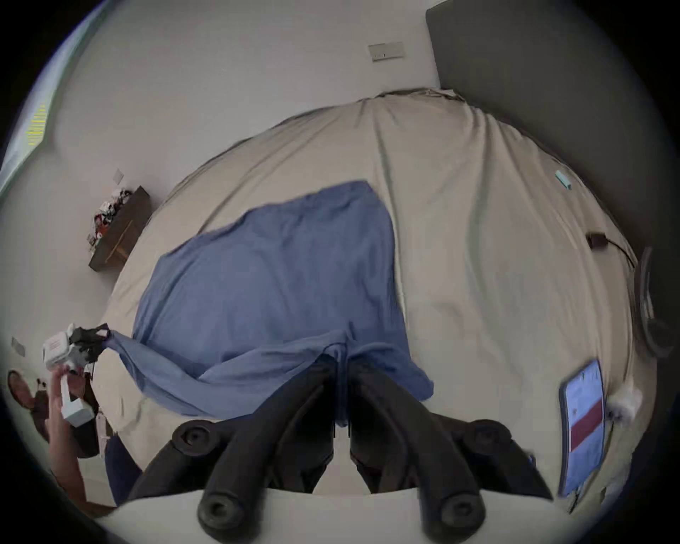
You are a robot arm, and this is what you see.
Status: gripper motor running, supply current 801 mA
Input: Which is farther out, the surface at column 216, row 124 or the cloth at pixel column 268, row 275? Use a full sentence.
Output: Of the surface at column 216, row 124 and the cloth at pixel column 268, row 275, the one sitting further away is the surface at column 216, row 124.
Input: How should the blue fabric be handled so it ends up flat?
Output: Grip its edges and spread it gently.
Input: What's the distance from my viewpoint to the surface at column 296, row 133? Use a full sentence.
Output: By my estimate, the surface at column 296, row 133 is 0.673 m from the camera.
Input: Who's closer to the camera, the surface at column 479, row 209 or the surface at column 257, row 222? Use a full sentence.
Output: Out of the surface at column 479, row 209 and the surface at column 257, row 222, closest to the camera is the surface at column 479, row 209.
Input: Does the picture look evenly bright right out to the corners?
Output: No, the corners are black.
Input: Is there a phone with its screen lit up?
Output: Yes, on the right.
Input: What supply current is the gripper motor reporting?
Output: 801 mA
Input: How far is the cloth at pixel column 268, row 275 away from the surface at column 296, row 133? Use a full sentence.
Output: A string stretched from the cloth at pixel column 268, row 275 to the surface at column 296, row 133 would measure 0.685 m.
